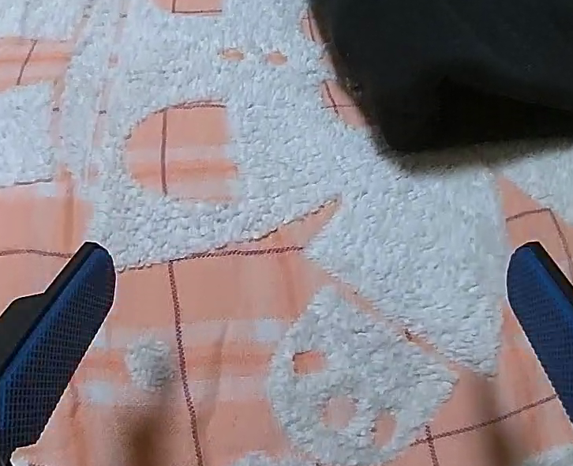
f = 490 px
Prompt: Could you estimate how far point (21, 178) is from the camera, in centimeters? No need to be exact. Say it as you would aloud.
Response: Eighteen centimetres

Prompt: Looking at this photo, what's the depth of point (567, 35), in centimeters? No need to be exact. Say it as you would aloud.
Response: Nineteen centimetres

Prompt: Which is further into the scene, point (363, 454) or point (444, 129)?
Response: Point (444, 129)

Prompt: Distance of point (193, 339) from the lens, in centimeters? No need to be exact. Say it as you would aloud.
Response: Fifteen centimetres

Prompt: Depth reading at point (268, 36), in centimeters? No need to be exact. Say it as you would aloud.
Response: Twenty-four centimetres

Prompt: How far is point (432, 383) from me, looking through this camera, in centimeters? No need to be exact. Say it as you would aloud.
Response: Fifteen centimetres

